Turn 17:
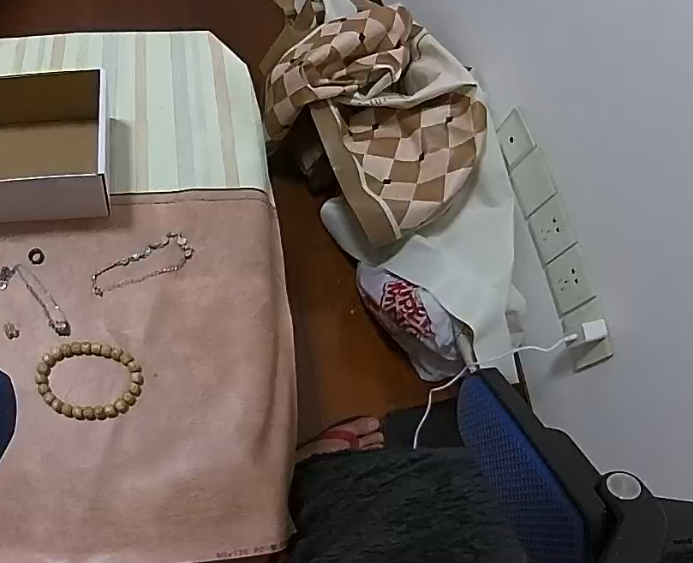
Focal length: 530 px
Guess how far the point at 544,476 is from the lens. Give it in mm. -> About 83 mm
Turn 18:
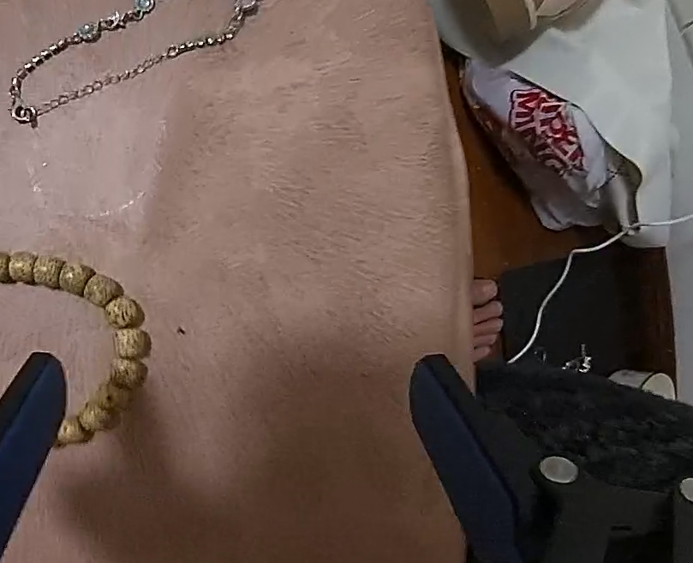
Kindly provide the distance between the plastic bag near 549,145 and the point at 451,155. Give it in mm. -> About 376 mm
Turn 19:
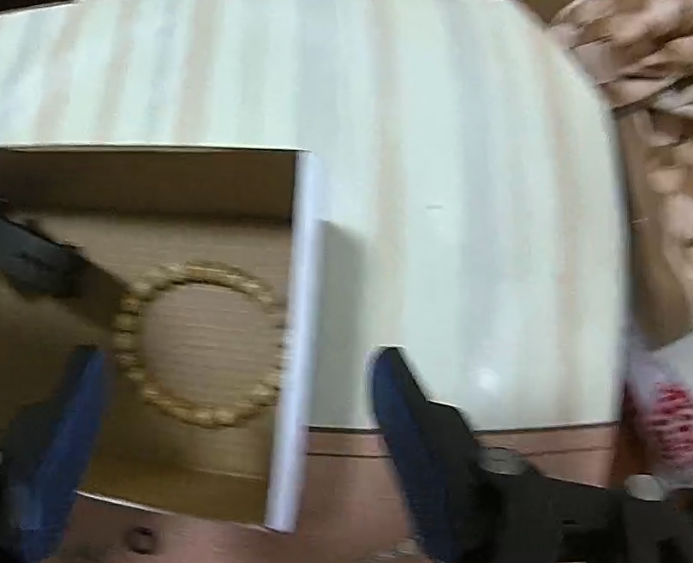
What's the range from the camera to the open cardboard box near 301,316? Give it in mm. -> About 152 mm
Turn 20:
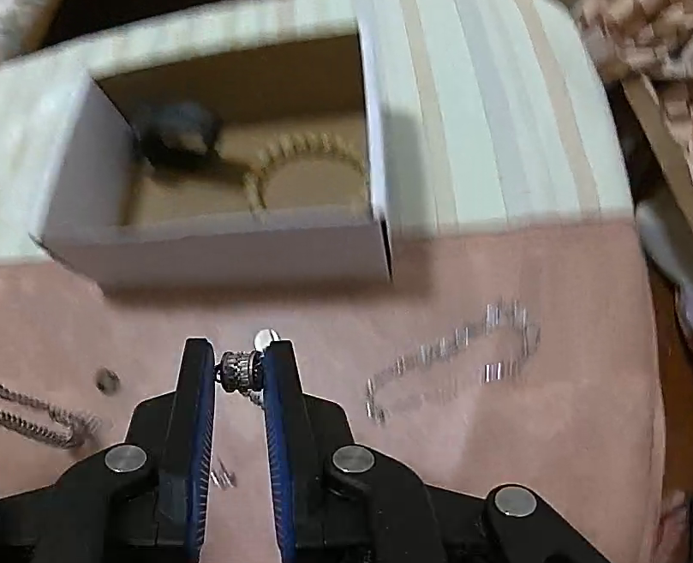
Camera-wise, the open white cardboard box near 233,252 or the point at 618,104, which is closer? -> The open white cardboard box near 233,252
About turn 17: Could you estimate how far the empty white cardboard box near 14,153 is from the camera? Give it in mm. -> About 413 mm
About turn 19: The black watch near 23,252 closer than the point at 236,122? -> Yes
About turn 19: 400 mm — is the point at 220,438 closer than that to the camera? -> Yes
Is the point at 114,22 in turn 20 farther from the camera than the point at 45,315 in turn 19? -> Yes
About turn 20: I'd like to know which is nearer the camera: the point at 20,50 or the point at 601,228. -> The point at 601,228
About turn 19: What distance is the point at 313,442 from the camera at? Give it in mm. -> About 212 mm
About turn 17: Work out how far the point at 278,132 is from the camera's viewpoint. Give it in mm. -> About 863 mm
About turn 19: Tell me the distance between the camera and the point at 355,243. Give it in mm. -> About 228 mm
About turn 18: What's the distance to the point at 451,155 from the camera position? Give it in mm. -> About 180 mm
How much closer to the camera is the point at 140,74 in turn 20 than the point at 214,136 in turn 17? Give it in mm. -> 205 mm
